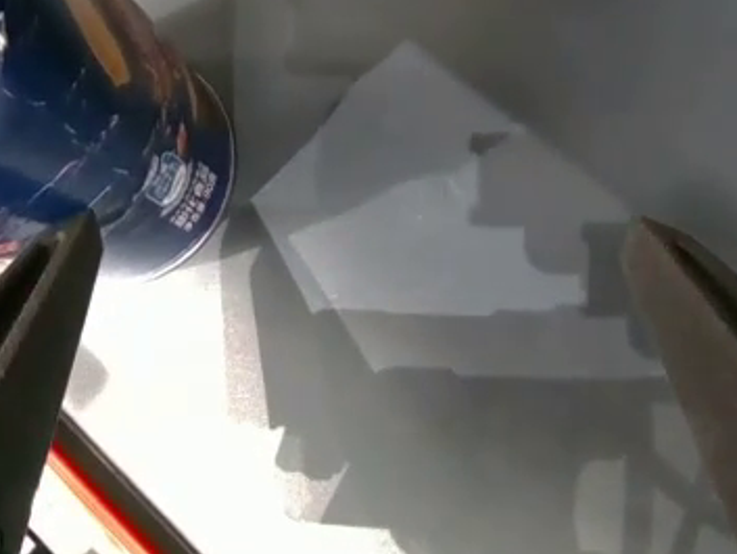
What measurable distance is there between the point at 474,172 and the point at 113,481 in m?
0.135

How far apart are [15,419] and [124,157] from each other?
0.059 meters

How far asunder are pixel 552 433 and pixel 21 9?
0.156 metres

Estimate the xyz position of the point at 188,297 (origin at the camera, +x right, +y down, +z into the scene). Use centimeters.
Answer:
(-5.3, 0.6, 19.7)

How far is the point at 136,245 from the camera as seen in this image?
158 mm

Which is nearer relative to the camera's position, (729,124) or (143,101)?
(143,101)

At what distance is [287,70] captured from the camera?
0.669ft

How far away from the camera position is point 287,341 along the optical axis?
7.56 inches

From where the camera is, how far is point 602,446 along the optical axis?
0.184 meters

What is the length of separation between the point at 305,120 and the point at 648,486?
0.448 ft

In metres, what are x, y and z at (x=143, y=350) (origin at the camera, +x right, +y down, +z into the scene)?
(-0.066, 0.021, 0.196)

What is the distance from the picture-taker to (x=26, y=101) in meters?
0.095

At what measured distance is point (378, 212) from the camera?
0.643 ft

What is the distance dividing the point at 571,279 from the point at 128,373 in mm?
128

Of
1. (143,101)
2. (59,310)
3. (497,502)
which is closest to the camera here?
(59,310)

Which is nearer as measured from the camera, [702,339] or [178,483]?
[702,339]

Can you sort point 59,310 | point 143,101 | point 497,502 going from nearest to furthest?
1. point 59,310
2. point 143,101
3. point 497,502

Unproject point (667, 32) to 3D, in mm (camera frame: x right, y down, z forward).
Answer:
(85, -70, 199)

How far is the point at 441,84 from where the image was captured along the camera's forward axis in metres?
0.201

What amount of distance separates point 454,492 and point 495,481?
0.011 metres

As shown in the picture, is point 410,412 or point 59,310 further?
point 410,412

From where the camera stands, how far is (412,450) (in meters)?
0.185

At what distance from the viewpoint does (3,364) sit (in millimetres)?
82
